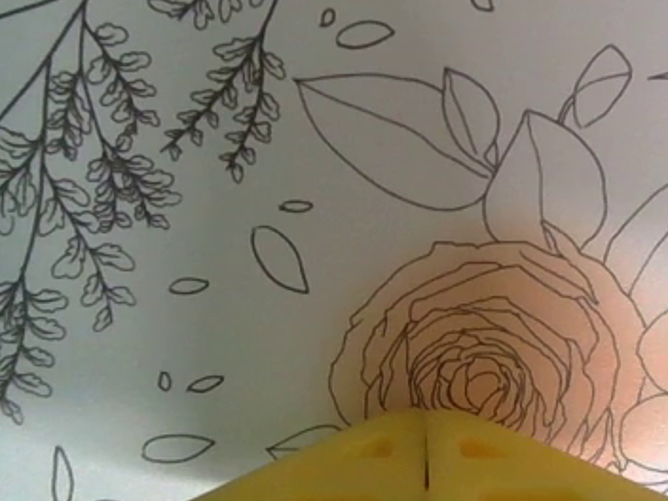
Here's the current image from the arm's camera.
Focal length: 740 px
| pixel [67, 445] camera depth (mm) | 99 |
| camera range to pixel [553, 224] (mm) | 89 |
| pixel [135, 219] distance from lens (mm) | 91 |
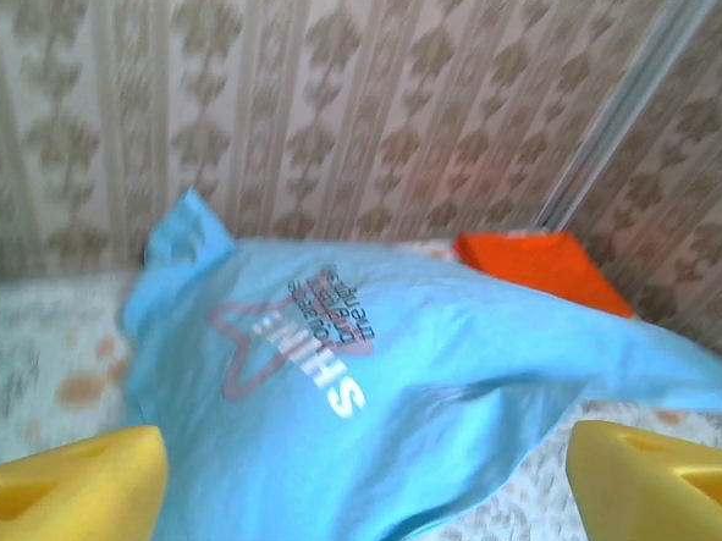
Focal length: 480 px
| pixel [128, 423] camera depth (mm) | 452 |
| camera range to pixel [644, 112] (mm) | 812 |
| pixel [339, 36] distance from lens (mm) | 541 |
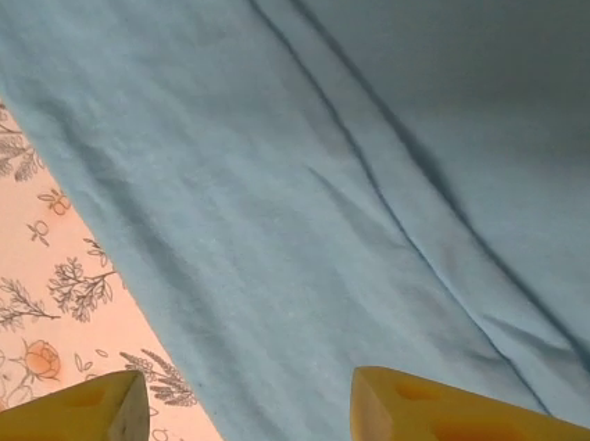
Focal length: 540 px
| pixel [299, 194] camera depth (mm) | 161 |
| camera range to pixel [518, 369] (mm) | 156 |
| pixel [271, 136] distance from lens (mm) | 158 |
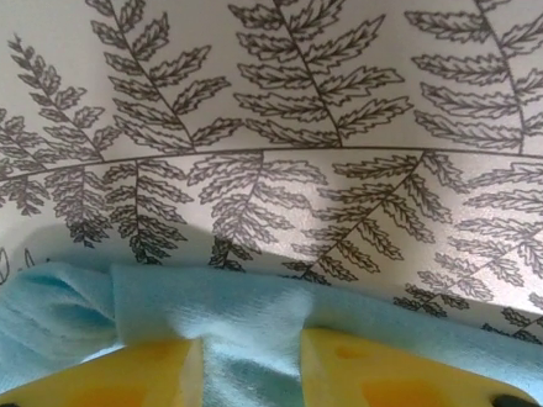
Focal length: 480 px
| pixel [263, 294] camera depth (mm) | 84 |
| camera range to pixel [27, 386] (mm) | 68 |
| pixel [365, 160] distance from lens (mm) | 71 |
